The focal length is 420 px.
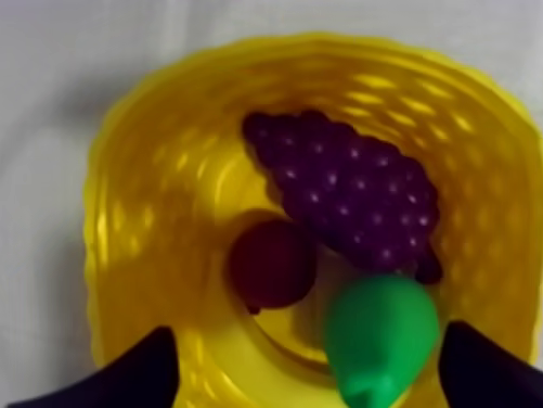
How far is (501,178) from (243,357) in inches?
7.14

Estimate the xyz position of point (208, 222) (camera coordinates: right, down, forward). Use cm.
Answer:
(-3.7, 1.1, 24.4)

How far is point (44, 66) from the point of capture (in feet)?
0.914

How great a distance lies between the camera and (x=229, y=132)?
22.7 centimetres

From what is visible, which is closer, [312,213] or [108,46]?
[312,213]

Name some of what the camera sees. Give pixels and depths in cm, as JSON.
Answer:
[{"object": "yellow basket", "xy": [121, 195], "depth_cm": 18.2}, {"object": "grapes", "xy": [349, 195], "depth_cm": 21.9}, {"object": "small red fruit", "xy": [271, 265], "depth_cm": 23.4}]

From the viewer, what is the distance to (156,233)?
210 millimetres

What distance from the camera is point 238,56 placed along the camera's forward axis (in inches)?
6.44

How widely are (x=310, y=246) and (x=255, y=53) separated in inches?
4.55

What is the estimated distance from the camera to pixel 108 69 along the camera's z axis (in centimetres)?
27.4

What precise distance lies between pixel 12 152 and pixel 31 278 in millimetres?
101

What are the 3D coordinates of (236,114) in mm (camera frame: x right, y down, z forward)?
(-18, -47, 216)

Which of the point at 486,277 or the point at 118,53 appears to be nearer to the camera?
the point at 486,277

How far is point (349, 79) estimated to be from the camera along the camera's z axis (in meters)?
0.181

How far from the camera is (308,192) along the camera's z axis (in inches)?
8.70

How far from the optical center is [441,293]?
22.4cm

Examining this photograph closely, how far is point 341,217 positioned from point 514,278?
9.5 cm

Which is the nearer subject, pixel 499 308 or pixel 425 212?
pixel 499 308
